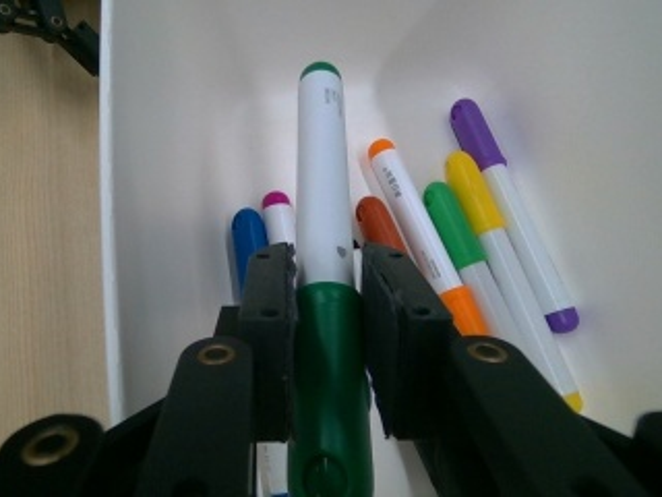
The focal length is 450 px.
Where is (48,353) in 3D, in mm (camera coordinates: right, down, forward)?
(-133, 49, 200)

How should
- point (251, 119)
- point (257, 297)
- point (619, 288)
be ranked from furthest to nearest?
point (251, 119)
point (619, 288)
point (257, 297)

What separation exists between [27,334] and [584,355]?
26.2 cm

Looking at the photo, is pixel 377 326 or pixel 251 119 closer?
pixel 377 326

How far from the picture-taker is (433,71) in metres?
0.259

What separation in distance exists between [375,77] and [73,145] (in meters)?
0.174

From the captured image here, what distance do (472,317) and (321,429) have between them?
0.459ft

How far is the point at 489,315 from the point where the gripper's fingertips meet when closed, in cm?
12.3

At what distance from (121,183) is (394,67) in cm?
21.0

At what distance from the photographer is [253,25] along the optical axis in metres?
0.214

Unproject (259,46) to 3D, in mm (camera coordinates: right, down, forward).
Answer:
(-37, -103, 226)

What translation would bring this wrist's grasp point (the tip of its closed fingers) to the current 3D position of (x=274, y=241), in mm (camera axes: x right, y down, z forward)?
(-26, -10, 106)

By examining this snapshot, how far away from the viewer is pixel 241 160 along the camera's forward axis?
0.237m

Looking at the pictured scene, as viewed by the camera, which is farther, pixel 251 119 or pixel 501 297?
pixel 251 119

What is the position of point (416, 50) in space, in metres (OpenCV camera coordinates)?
(0.046, -0.108, 0.250)

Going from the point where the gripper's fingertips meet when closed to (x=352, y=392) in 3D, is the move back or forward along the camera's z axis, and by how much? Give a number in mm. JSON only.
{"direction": "back", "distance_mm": 27}

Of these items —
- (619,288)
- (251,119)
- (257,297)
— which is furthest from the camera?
(251,119)

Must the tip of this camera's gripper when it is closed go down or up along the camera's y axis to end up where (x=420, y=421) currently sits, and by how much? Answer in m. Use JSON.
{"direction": "down", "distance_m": 0.022}

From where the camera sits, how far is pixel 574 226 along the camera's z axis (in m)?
0.224

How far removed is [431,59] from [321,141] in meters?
0.155

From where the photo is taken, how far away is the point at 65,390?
195mm

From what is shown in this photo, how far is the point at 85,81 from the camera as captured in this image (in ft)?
0.825

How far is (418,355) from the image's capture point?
0.073 meters

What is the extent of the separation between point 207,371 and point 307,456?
0.096ft

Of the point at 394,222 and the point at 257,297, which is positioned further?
the point at 394,222

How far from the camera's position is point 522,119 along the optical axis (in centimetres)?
24.4

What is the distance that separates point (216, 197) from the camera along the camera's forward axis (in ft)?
0.723
